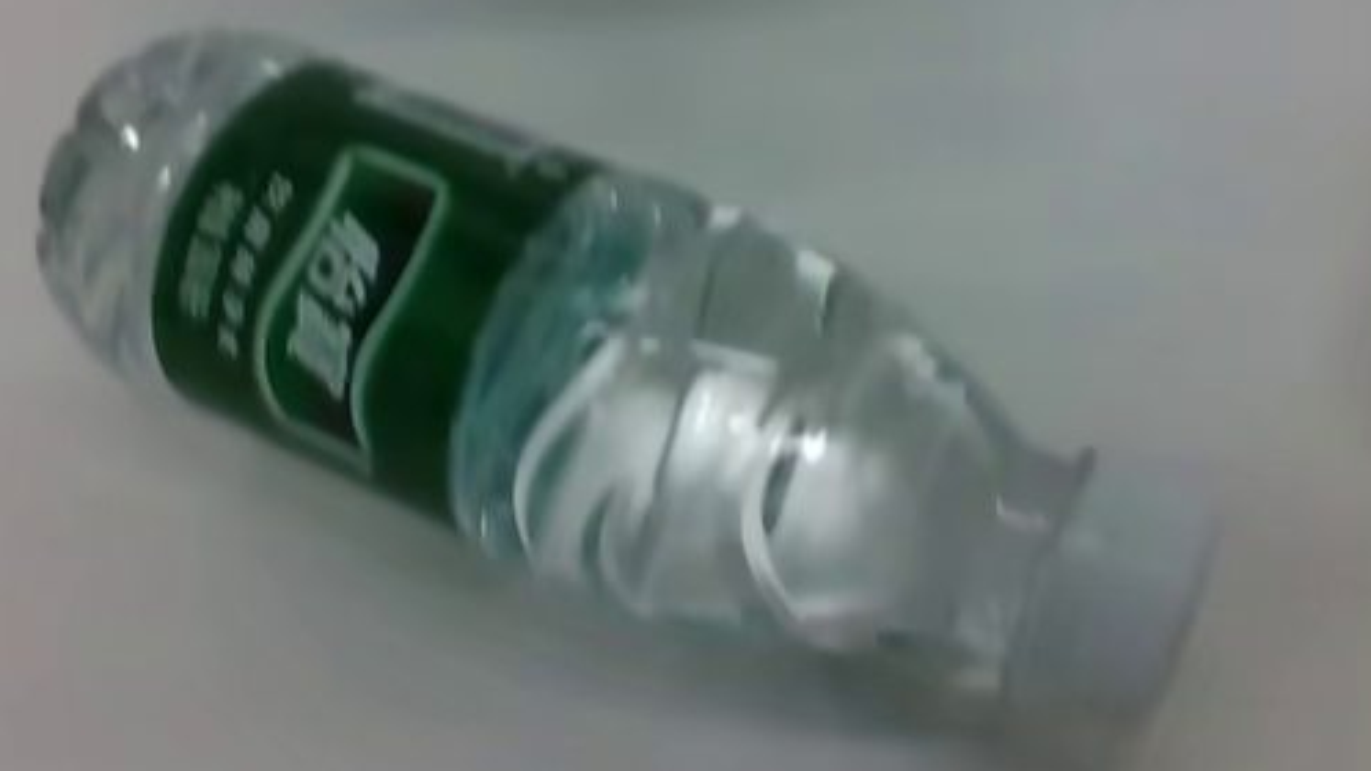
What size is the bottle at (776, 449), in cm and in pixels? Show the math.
Actual size ≈ 18.0 cm
Edges: (52, 154), (1189, 618)
Size in pixels = √((1189 − 52)² + (618 − 154)²) = 1228 px
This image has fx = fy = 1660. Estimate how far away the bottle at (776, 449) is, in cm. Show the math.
Distance = focal length × actual size ÷ size in pixels = 1660 × 18.0 ÷ 1228 = 24.3 cm
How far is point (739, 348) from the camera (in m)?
0.224
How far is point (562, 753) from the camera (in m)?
0.235
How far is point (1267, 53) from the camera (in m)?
0.365
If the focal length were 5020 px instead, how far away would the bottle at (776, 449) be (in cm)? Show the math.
Distance = focal length × actual size ÷ size in pixels = 5020 × 18.0 ÷ 1228 = 73.6 cm
